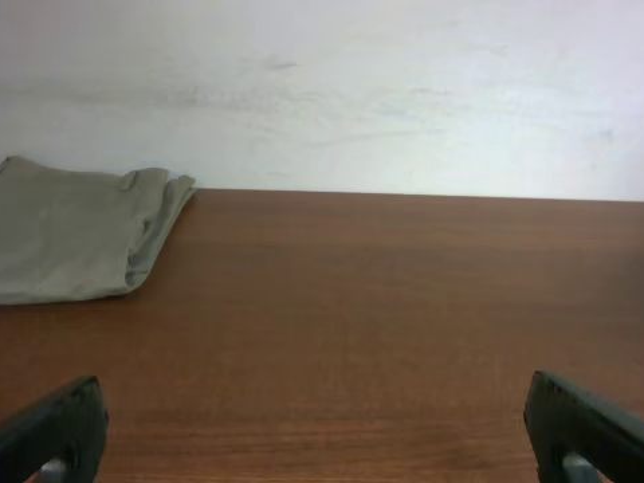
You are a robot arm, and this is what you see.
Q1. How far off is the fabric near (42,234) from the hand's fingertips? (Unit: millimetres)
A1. About 450 mm

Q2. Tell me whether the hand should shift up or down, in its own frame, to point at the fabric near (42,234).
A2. Down

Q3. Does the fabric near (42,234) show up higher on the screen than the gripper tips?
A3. Yes

